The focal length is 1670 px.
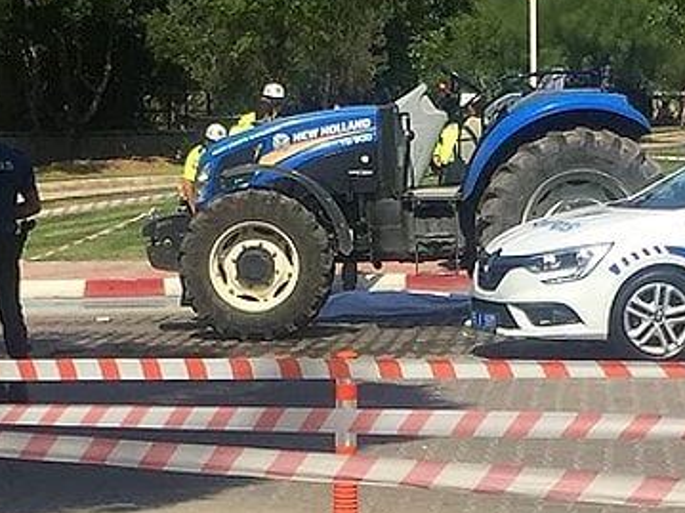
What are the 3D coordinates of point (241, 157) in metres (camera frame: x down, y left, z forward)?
(-0.79, 0.80, 13.23)

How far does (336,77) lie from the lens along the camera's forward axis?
3951 centimetres

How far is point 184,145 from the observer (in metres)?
45.6

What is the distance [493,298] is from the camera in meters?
11.3

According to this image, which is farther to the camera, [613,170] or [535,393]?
[613,170]

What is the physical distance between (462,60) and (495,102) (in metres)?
30.2

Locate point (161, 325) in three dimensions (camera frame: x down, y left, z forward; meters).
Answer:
(0.59, 1.55, 14.27)

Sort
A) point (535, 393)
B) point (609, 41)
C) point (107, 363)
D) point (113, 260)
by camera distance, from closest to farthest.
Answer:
point (107, 363), point (535, 393), point (113, 260), point (609, 41)

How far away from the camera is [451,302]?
1522cm

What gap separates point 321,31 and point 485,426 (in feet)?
106

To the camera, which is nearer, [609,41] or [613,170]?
[613,170]

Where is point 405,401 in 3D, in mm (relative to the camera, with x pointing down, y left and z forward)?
(873, -379, 10032)

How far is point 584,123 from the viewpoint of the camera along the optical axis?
1318cm

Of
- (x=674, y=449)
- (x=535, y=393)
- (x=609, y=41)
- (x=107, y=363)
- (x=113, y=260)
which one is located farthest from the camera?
(x=609, y=41)

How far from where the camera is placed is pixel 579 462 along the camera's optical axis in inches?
327

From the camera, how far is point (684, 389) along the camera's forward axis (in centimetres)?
1045

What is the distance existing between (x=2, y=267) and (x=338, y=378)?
12.9ft

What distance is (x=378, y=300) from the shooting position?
50.3 ft

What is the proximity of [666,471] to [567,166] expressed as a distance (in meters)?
5.00

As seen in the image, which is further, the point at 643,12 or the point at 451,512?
the point at 643,12

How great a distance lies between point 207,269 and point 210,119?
32.9 metres

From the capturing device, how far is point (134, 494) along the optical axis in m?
7.80

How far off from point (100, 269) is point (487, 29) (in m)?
26.9
